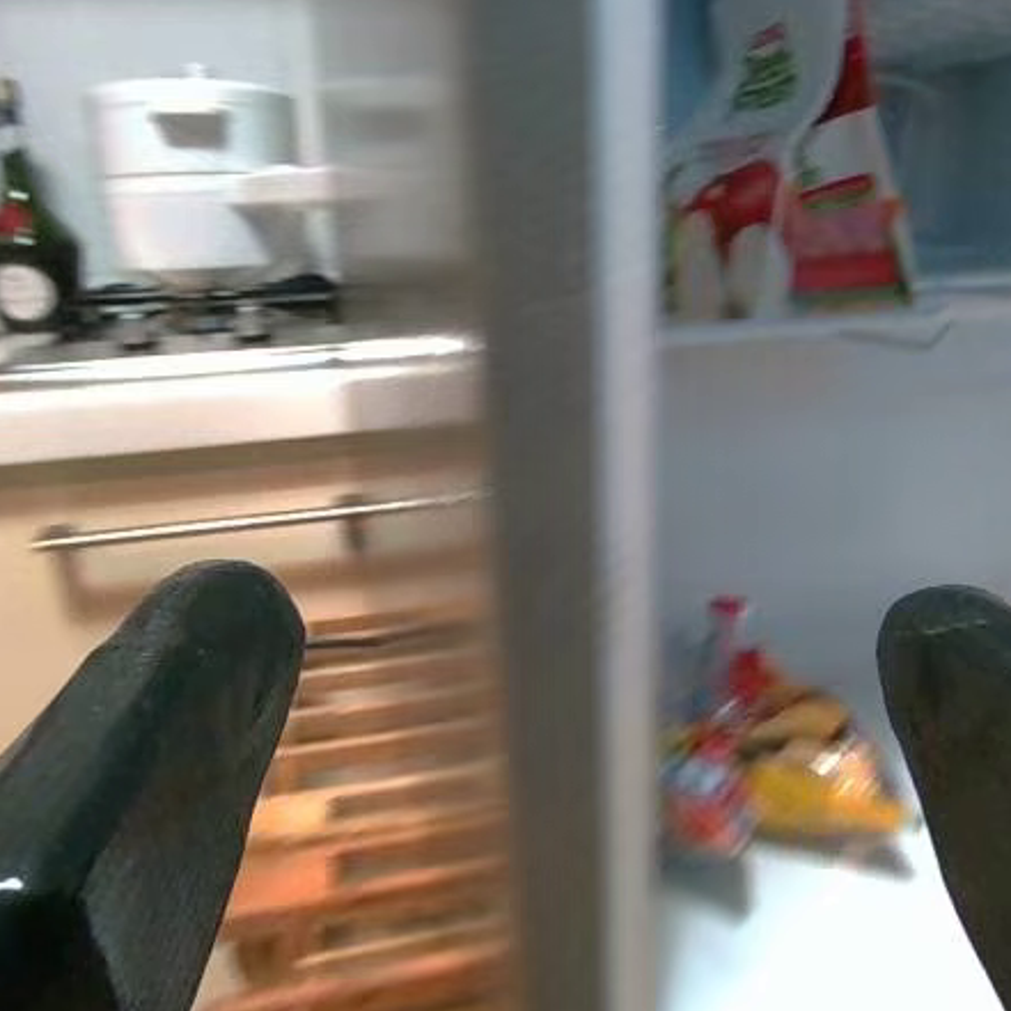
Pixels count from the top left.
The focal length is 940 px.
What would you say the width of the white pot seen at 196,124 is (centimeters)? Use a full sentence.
Measured across, the white pot seen at 196,124 comes to 8.1 cm.
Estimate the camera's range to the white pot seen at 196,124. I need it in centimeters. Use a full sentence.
Looking through the camera, the white pot seen at 196,124 is about 81.7 cm away.
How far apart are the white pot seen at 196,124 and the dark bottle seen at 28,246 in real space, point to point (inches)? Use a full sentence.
Taking depth into account, the white pot seen at 196,124 and the dark bottle seen at 28,246 are 8.4 in apart.
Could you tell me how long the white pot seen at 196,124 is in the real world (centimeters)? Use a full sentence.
The span of the white pot seen at 196,124 along its longest direction is 16.9 cm.
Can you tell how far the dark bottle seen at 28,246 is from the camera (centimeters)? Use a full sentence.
From the lens, the dark bottle seen at 28,246 is about 88.6 cm away.
